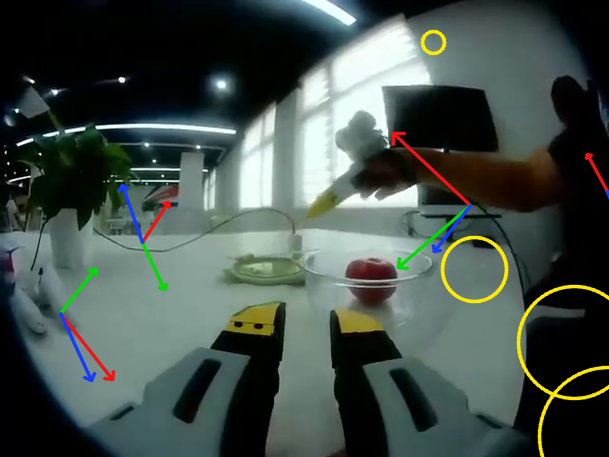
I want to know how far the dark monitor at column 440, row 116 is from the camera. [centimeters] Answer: 75.6
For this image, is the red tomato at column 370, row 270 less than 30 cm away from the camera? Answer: Yep.
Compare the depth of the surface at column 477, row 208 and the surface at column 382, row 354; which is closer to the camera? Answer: surface at column 382, row 354
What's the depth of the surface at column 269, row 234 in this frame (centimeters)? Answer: 103.6
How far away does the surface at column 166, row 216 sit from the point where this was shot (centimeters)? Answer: 150.8
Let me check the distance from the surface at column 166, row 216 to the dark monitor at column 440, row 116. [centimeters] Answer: 216.8
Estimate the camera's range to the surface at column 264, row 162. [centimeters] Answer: 323.1
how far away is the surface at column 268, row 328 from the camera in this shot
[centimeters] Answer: 8.4
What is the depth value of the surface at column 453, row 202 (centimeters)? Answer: 81.2
